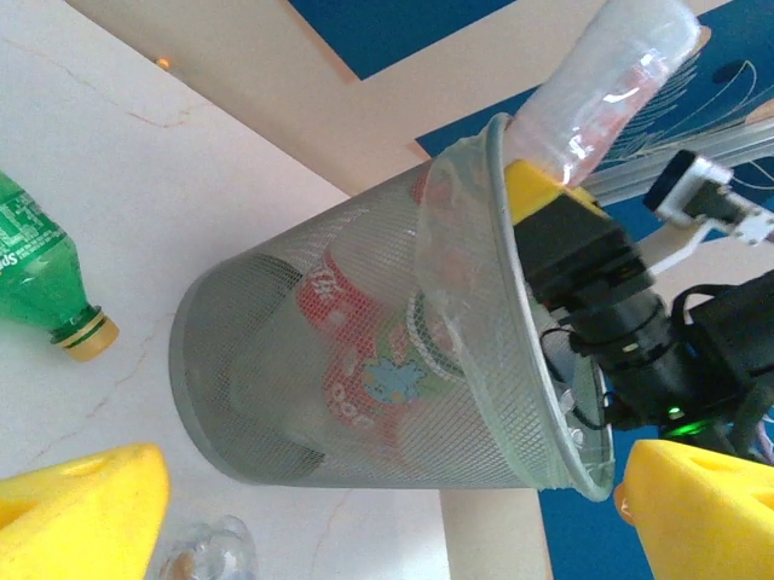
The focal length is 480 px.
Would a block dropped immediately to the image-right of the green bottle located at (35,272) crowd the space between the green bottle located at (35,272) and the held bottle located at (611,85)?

yes

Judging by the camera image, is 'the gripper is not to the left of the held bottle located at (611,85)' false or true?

false

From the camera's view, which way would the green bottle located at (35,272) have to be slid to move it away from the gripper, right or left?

left

